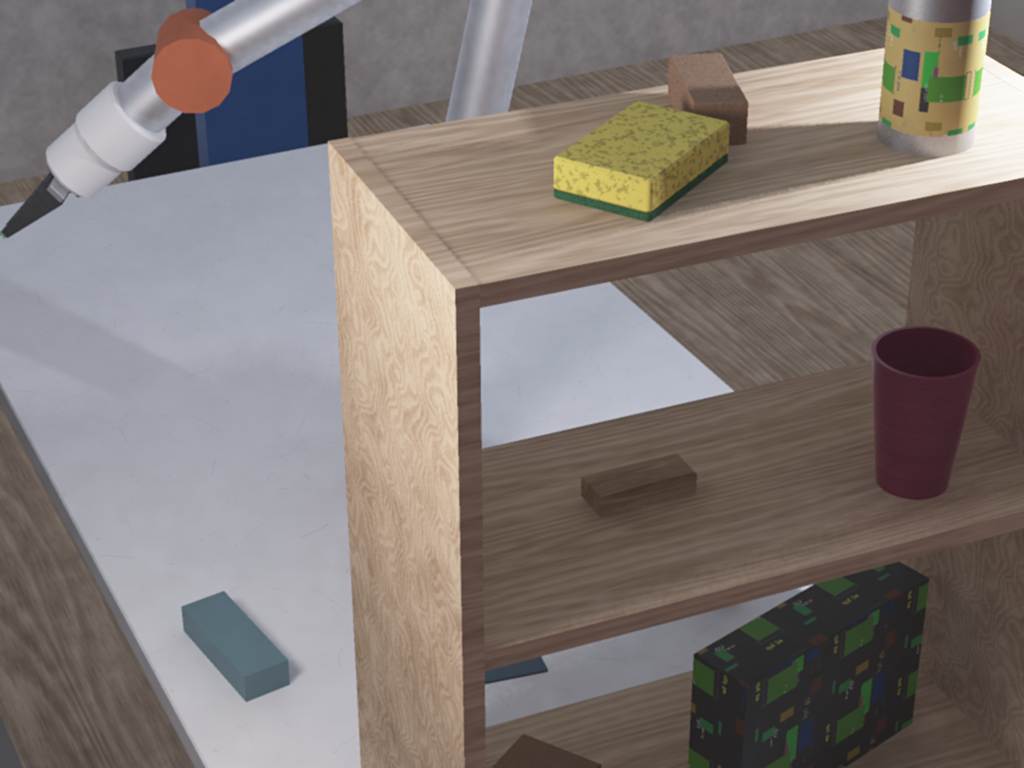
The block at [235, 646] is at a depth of 185 centimeters.
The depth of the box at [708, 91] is 144 centimeters.
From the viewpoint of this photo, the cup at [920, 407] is 151 centimeters away.
